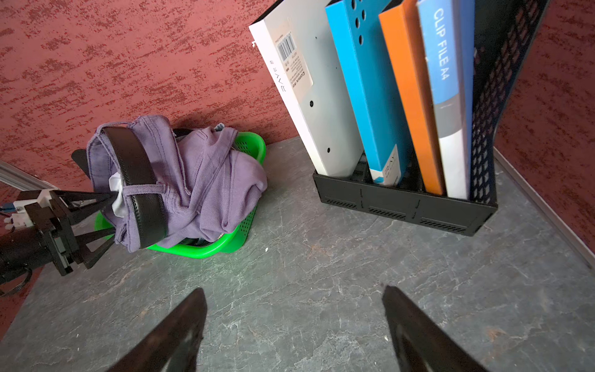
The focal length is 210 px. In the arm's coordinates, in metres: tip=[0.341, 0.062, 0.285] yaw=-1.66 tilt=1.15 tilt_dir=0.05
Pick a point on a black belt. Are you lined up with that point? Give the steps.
Black belt: at (138, 181)
Going straight down, the gripper lands at: (351, 343)
Offset right in the image ≈ -0.242 m
Offset up in the image ≈ 0.162 m
Image right, in the arm's axes = (cos(yaw), sin(yaw)) = (cos(-1.66), sin(-1.66)) = (-0.089, -0.996)
Image up, in the arm's axes = (-sin(yaw), cos(yaw)) = (0.996, -0.089)
Move = offset right * image right + offset up * image up = -0.242 * (-0.089, -0.996) + 0.162 * (0.996, -0.089) = (0.183, 0.227) m
New position = tip + move = (0.341, 0.062) + (0.183, 0.227) = (0.524, 0.289) m
Length of the move = sqrt(0.183^2 + 0.227^2) = 0.292 m
Lined up (within 0.02 m)? 0.292 >= 0.02, so no
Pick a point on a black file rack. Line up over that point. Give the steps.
Black file rack: at (402, 209)
Going straight down, the gripper lands at: (351, 343)
Offset right in the image ≈ 0.113 m
Offset up in the image ≈ 0.163 m
Image right, in the arm's axes = (cos(yaw), sin(yaw)) = (cos(-1.66), sin(-1.66)) = (-0.089, -0.996)
Image up, in the arm's axes = (-sin(yaw), cos(yaw)) = (0.996, -0.089)
Move = offset right * image right + offset up * image up = 0.113 * (-0.089, -0.996) + 0.163 * (0.996, -0.089) = (0.152, -0.127) m
New position = tip + move = (0.341, 0.062) + (0.152, -0.127) = (0.493, -0.065) m
Length of the move = sqrt(0.152^2 + (-0.127)^2) = 0.198 m
Lined up to begin with (within 0.02 m)? 0.198 >= 0.02, so no
